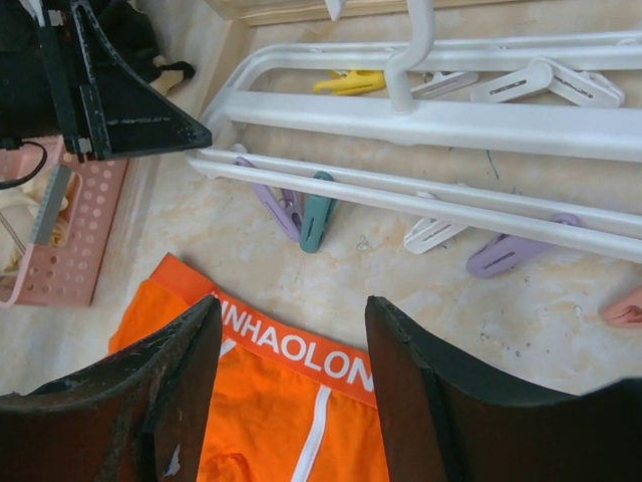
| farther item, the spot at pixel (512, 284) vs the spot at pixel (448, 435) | the spot at pixel (512, 284) |
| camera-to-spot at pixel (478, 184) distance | 0.284 m |
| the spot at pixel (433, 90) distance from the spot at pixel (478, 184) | 0.079 m |
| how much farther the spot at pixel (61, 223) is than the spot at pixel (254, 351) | 0.101 m |
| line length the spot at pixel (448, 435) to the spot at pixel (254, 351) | 0.272 m |
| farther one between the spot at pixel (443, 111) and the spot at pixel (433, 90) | the spot at pixel (433, 90) |
